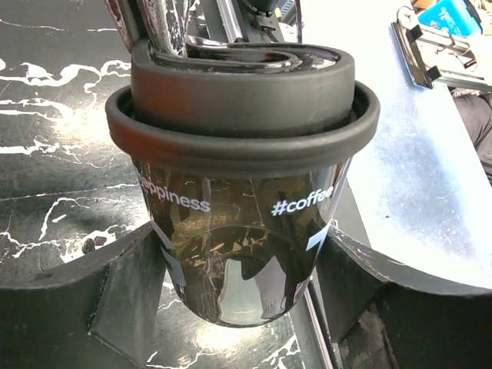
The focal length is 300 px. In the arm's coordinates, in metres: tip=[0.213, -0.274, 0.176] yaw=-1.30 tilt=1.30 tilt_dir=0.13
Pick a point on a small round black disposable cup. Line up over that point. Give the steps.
Small round black disposable cup: pixel (241, 209)
Going straight down, the gripper lands at: (243, 226)
Offset right in the image ≈ -0.029 m
Offset up in the image ≈ -0.014 m (as if seen from straight overhead; perspective puts the point's pixel above the landing spot)
Image right, in the arm's axes = (cos(yaw), sin(yaw)) = (cos(-1.30), sin(-1.30)) = (0.267, -0.964)
Image up, in the arm's axes = (-sin(yaw), cos(yaw)) = (0.964, 0.267)
Move = offset right × image right + offset up × image up = -0.029 × (0.267, -0.964) + (-0.014) × (0.964, 0.267) = (-0.021, 0.024) m
Goal = tip + move = (0.213, -0.274) + (-0.021, 0.024) = (0.192, -0.250) m
Length of the move = √((-0.021)² + 0.024²) = 0.032 m
Lined up to begin with (within 0.02 m)? 0.032 ≥ 0.02, so no
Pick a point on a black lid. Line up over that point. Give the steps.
Black lid: pixel (194, 154)
Going straight down, the gripper lands at: (243, 226)
Offset right in the image ≈ -0.047 m
Offset up in the image ≈ -0.007 m (as if seen from straight overhead; perspective puts the point's pixel above the landing spot)
Image right, in the arm's axes = (cos(yaw), sin(yaw)) = (cos(-1.30), sin(-1.30)) = (0.267, -0.964)
Image up, in the arm's axes = (-sin(yaw), cos(yaw)) = (0.964, 0.267)
Move = offset right × image right + offset up × image up = -0.047 × (0.267, -0.964) + (-0.007) × (0.964, 0.267) = (-0.019, 0.043) m
Goal = tip + move = (0.213, -0.274) + (-0.019, 0.043) = (0.194, -0.231) m
Length of the move = √((-0.019)² + 0.043²) = 0.047 m
Lined up to begin with (within 0.02 m)? 0.047 ≥ 0.02, so no
